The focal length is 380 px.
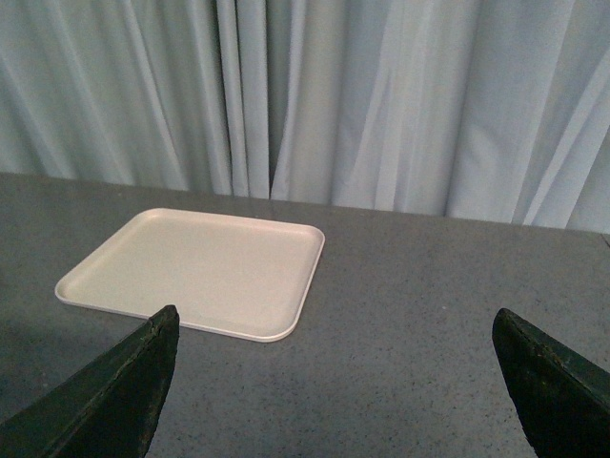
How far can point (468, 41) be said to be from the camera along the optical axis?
48.7 cm

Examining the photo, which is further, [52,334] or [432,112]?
[432,112]

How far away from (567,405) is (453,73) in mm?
530

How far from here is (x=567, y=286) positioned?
47.3 cm

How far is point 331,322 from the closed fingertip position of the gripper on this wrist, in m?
0.334

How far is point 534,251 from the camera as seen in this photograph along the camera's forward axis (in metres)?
0.535

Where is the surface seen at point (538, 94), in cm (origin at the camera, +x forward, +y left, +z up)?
(45.9, -28.5, 16.9)

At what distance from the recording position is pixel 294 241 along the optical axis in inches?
22.35

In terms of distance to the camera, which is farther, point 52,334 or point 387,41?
point 387,41

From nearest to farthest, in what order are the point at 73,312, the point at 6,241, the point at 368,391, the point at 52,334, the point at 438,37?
the point at 368,391 → the point at 52,334 → the point at 73,312 → the point at 438,37 → the point at 6,241

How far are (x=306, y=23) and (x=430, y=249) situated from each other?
353 mm

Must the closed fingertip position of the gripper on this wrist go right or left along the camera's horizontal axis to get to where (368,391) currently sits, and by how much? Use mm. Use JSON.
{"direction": "right", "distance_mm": 51}

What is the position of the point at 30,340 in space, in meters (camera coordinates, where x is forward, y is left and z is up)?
(0.411, 0.300, -0.116)

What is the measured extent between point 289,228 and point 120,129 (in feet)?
1.224

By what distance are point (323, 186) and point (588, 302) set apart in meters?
0.402

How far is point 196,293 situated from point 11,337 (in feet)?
0.658

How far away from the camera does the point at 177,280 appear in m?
0.493

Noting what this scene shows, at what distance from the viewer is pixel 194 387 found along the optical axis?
0.359 m

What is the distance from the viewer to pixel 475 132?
0.523m

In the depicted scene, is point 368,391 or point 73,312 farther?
point 73,312

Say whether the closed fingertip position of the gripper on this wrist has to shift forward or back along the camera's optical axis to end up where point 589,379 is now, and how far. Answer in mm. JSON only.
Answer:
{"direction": "back", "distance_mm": 29}

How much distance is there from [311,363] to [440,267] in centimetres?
23.3

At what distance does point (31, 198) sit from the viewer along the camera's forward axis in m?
0.700

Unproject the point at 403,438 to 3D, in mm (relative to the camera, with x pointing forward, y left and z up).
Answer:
(315, -82, -171)

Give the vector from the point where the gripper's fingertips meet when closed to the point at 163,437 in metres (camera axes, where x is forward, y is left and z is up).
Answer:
(0.219, 0.128, -0.151)

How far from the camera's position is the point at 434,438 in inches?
12.39

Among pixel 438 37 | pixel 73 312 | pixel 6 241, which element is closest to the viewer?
pixel 73 312
